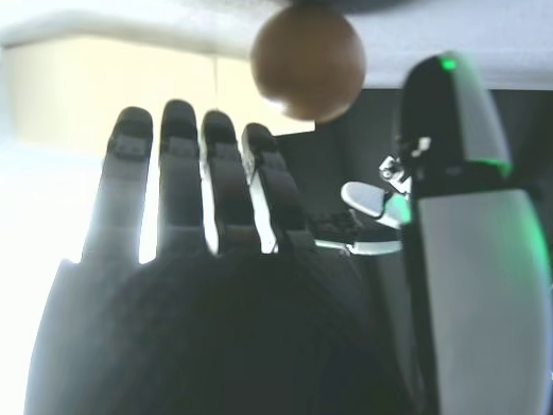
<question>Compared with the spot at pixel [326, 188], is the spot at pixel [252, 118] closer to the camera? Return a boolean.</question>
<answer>True</answer>
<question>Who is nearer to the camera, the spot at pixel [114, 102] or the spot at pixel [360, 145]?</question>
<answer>The spot at pixel [114, 102] is closest.</answer>
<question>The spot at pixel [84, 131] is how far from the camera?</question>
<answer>Looks like 0.225 m.</answer>
